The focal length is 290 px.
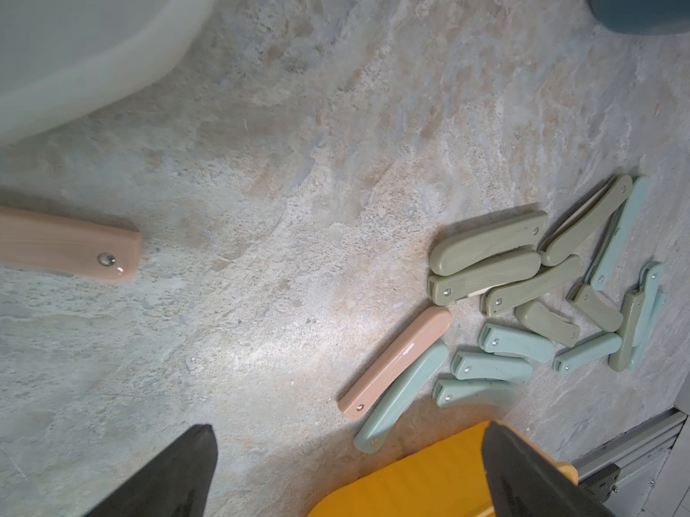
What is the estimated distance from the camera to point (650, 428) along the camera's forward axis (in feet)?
1.50

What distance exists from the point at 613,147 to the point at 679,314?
1.034ft

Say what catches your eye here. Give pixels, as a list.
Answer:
- white plastic box (37, 67)

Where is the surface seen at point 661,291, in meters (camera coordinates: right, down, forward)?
(0.369, 0.036, 0.327)

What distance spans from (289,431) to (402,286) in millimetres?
116

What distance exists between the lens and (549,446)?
0.34 meters

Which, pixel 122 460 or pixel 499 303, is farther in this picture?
pixel 499 303

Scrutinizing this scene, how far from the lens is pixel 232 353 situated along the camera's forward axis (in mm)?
159

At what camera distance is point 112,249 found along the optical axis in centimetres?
11.9

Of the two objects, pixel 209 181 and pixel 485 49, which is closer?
pixel 209 181

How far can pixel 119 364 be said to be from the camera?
0.14 m

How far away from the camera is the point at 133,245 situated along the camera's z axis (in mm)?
121

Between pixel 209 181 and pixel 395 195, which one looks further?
pixel 395 195

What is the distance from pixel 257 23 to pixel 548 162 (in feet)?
0.64

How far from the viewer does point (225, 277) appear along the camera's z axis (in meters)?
0.15

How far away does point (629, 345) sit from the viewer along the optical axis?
1.039 ft

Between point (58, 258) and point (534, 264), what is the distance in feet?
0.90

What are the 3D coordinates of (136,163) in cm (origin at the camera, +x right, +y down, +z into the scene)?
(-8.4, -3.6, 12.0)
